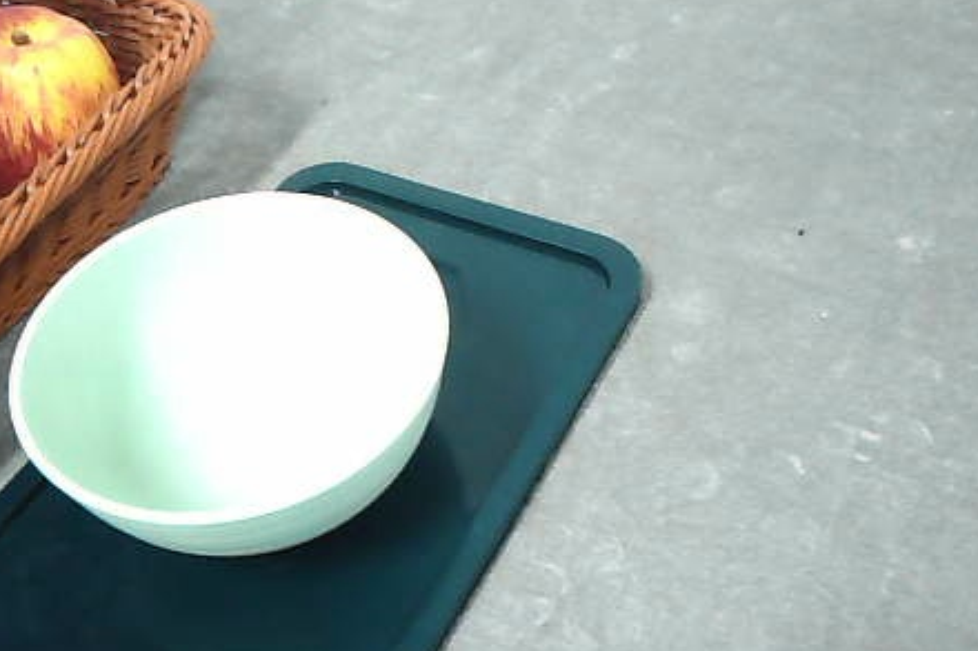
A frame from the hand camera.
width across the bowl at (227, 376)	130 mm
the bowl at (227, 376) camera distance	358 mm
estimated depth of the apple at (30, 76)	379 mm
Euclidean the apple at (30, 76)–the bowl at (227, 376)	140 mm
